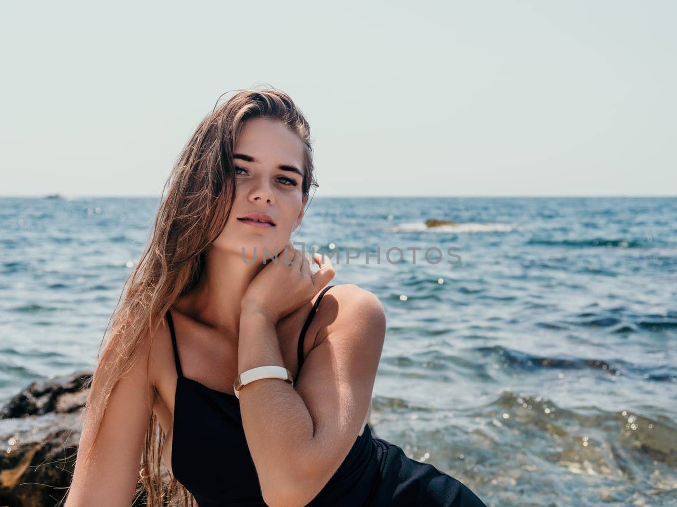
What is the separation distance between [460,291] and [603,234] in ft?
74.5

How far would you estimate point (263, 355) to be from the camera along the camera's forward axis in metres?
2.17

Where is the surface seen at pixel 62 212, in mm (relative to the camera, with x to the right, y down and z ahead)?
(-36623, -5498, 77848)

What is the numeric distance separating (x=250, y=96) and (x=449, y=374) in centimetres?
614

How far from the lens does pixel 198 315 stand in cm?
269

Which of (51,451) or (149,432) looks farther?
(51,451)

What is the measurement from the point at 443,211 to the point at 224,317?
241 feet

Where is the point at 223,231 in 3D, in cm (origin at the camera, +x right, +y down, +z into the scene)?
(-48, -9, 246)

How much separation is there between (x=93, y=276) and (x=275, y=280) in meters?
15.7

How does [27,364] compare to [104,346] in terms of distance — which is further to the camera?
[27,364]

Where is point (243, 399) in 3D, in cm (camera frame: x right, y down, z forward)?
(-34, 53, 212)

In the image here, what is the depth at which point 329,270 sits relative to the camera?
262cm

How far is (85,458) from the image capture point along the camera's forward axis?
88.7 inches

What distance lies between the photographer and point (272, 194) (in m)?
2.42

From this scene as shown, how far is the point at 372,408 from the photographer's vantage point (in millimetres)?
6716

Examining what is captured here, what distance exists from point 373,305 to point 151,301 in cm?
93

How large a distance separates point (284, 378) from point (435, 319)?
9216 mm

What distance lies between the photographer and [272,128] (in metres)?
2.54

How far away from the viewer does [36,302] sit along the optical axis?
1245 centimetres

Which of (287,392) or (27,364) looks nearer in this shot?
(287,392)

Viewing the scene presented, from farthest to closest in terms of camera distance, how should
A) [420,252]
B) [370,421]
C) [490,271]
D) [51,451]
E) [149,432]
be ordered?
[420,252]
[490,271]
[370,421]
[51,451]
[149,432]

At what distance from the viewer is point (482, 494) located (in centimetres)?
487

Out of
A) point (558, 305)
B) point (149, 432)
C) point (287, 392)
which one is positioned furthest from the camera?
point (558, 305)
